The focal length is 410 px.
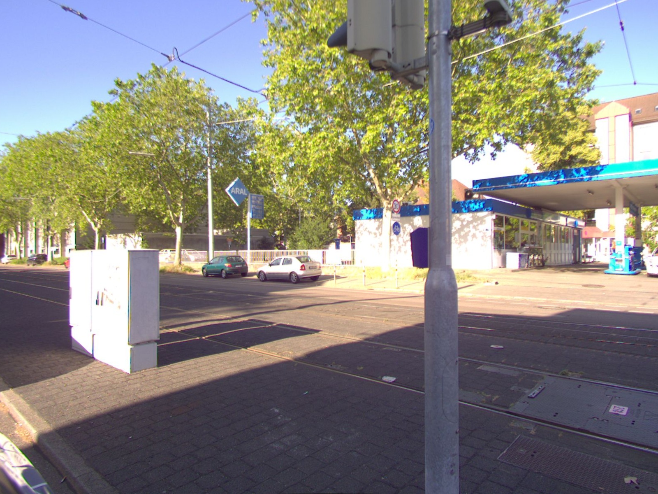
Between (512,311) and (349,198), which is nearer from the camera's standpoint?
(512,311)

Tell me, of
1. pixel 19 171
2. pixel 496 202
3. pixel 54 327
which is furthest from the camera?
pixel 19 171

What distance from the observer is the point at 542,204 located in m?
29.3

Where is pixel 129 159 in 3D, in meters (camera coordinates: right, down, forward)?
(-14.15, -5.99, 29.17)

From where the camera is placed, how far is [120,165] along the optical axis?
30.8 metres

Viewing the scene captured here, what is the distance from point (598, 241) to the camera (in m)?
48.2

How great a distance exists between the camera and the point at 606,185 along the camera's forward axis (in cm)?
2140

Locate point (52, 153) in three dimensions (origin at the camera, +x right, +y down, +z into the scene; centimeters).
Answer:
(-2648, -865, 3934)

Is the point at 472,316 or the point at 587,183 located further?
the point at 587,183

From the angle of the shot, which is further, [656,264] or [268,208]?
[268,208]

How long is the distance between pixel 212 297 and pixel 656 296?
14015mm

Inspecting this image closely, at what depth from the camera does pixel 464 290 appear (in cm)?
1628

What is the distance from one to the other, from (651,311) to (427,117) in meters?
11.1

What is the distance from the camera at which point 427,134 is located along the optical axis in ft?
6.18

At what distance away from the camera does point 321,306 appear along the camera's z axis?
10.1 metres

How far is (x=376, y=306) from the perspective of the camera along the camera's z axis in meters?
10.3

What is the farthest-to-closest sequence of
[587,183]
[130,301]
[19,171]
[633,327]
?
[19,171] > [587,183] > [633,327] > [130,301]

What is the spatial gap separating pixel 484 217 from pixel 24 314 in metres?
20.9

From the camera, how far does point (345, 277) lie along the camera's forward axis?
2381 centimetres

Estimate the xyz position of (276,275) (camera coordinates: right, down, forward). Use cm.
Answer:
(-280, 150, 2209)

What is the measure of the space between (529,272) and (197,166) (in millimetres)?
28444

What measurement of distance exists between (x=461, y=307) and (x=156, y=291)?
779cm

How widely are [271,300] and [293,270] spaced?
9598 millimetres
